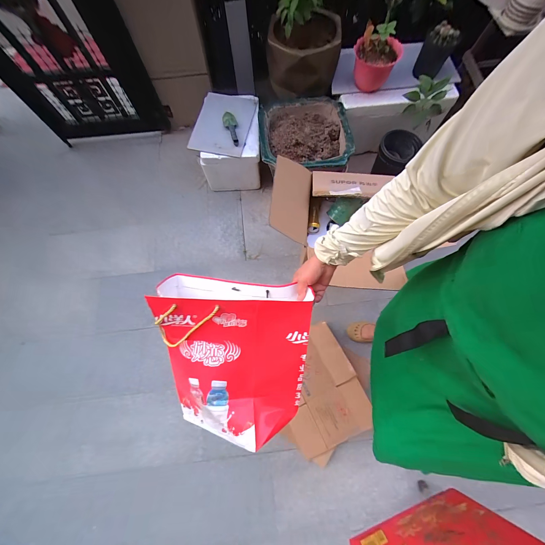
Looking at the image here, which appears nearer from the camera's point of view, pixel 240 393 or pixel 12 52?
pixel 240 393

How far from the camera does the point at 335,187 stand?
1.040 metres

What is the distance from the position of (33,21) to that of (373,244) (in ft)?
5.729

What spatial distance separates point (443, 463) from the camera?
0.525 metres

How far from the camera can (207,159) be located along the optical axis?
4.361 ft

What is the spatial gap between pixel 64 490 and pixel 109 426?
281 millimetres

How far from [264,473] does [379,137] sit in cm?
191.6

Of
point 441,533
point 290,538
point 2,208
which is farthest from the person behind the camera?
point 2,208

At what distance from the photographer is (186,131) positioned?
5.858ft

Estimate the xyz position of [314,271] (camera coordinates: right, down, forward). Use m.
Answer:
(0.087, -0.003, 0.518)

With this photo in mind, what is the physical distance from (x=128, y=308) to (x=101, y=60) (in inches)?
50.01

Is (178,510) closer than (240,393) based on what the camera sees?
No

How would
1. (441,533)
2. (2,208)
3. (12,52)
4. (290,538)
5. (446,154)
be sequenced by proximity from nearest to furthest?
1. (446,154)
2. (441,533)
3. (290,538)
4. (12,52)
5. (2,208)

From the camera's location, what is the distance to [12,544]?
1.037 metres

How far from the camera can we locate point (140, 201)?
1591 millimetres

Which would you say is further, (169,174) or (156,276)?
(169,174)

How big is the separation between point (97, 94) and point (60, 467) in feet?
6.305

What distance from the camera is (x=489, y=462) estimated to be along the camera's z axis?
0.457 metres

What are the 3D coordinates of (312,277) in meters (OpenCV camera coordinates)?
(0.083, 0.011, 0.523)

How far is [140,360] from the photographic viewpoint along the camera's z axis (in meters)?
1.243

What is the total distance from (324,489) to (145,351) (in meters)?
1.023

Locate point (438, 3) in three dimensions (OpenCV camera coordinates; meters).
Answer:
(0.932, -1.510, 1.413)

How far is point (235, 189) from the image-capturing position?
158.4 cm
